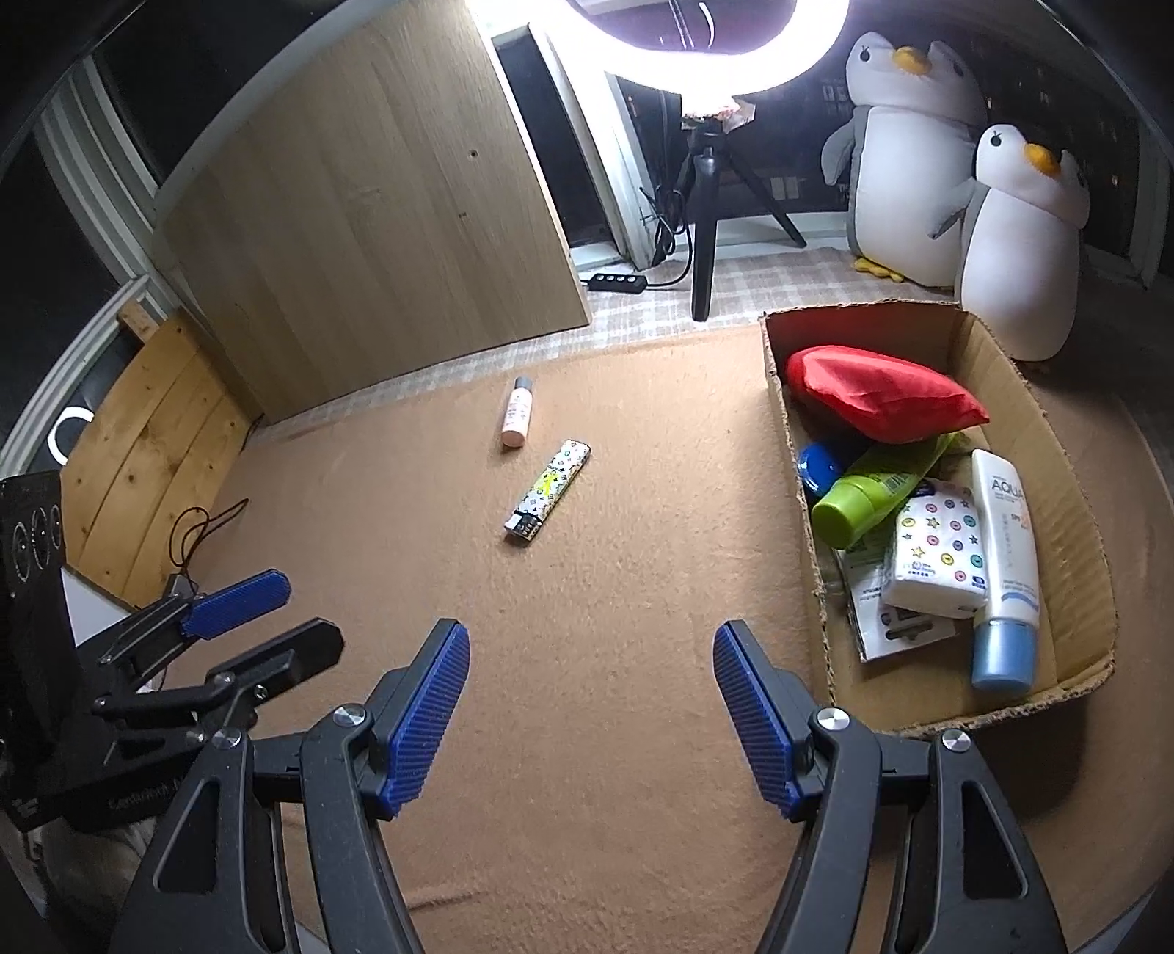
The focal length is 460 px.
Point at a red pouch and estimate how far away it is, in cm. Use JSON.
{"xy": [899, 402], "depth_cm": 18.3}
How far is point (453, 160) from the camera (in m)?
0.315
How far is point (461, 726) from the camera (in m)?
0.248
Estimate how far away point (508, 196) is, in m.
0.341
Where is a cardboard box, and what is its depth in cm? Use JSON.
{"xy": [915, 693], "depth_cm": 17.1}
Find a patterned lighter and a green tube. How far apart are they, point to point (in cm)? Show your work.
Patterned lighter: pixel (527, 518), depth ≈ 30.7 cm
Green tube: pixel (886, 475), depth ≈ 19.6 cm
Gap in the image plane ≈ 19.5 cm
Depth gap = 30.7 − 19.6 = 11.1 cm
Straight-line distance = √(gap in the image plane² + depth gap²) = √(19.5² + 11.1²) = 22.4 cm
